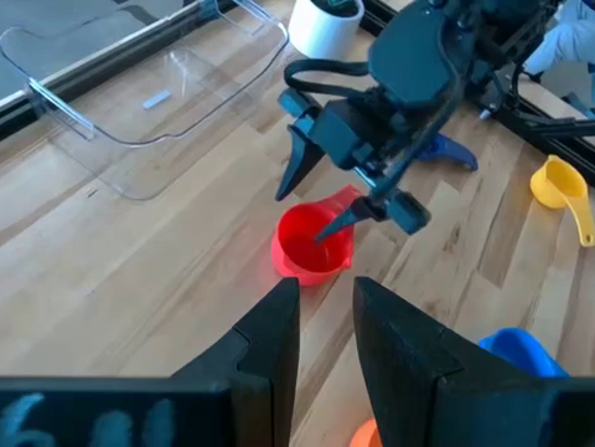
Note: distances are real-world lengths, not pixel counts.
The direct distance between the spot at pixel <314, 126> and the spot at pixel <475, 224> works out to 327 mm.
The spot at pixel <570, 158> is at a depth of 665 mm.
The distance from the spot at pixel <570, 158> to the spot at pixel <374, 246> is 429 mm.
The spot at pixel <270, 65> lies at roughly 576 mm from the camera.
In camera coordinates, the spot at pixel <475, 224> has a depth of 546 mm.
